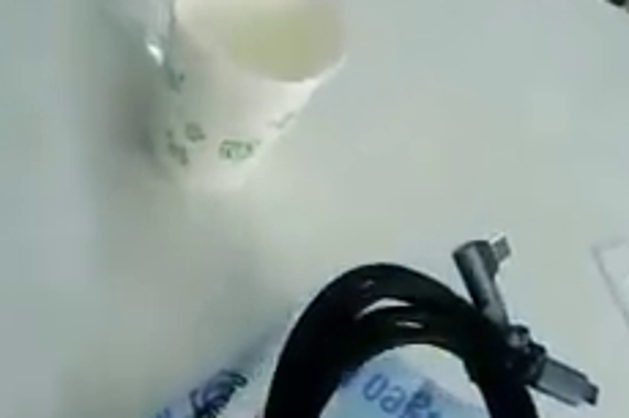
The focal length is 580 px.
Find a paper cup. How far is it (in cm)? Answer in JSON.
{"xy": [255, 45], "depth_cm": 24.5}
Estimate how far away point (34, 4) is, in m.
0.297
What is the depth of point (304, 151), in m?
0.314
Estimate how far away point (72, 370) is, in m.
0.195
